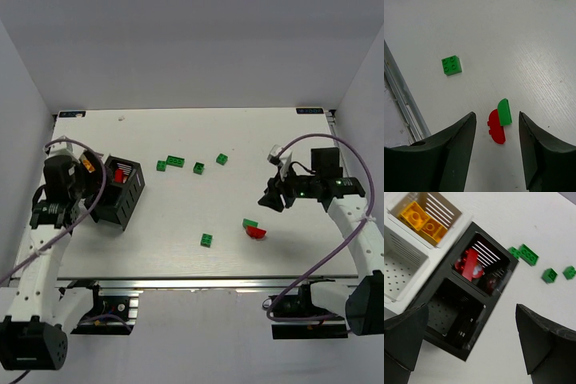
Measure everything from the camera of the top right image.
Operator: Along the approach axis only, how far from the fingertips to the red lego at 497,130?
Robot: Roughly 5.1 cm.
